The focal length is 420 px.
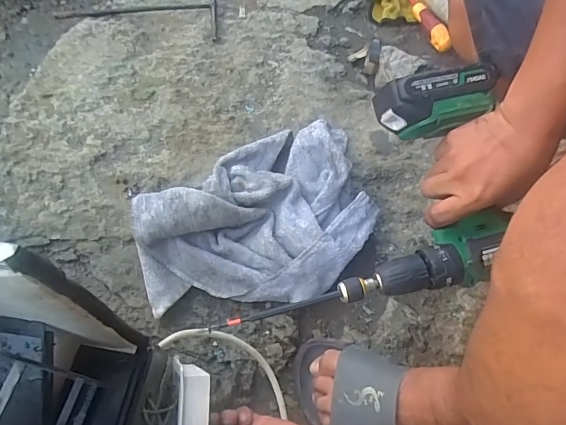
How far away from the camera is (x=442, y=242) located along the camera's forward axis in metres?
0.439

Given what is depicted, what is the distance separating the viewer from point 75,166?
2.116 ft

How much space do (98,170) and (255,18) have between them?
1.326 ft

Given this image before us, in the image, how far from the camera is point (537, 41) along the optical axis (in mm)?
386

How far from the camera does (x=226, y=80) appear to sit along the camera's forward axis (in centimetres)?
74.1

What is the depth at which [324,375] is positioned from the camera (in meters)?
0.506

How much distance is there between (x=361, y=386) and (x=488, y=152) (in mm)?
278

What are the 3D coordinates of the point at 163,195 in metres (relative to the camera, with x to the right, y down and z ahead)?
(-0.155, -0.022, 0.549)

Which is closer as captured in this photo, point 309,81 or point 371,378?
point 371,378

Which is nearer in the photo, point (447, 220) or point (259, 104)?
point (447, 220)

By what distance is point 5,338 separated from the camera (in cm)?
33.9

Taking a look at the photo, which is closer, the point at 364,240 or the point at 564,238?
the point at 564,238

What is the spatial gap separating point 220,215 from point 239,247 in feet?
0.170

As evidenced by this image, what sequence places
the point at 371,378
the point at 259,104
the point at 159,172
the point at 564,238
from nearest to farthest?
the point at 564,238
the point at 371,378
the point at 159,172
the point at 259,104

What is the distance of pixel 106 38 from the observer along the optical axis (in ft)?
2.534

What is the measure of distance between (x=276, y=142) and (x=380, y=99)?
7.77 inches

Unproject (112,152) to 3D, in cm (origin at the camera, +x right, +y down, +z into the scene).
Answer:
(-26.6, -9.4, 66.2)

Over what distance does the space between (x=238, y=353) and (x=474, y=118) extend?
1.275 ft

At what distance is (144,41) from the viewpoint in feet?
2.544

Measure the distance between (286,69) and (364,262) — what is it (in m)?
0.366

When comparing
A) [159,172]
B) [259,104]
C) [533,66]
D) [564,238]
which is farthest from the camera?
[259,104]

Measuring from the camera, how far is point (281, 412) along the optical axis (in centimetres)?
50.4

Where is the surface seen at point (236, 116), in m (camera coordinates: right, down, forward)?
(-0.077, -0.158, 0.699)
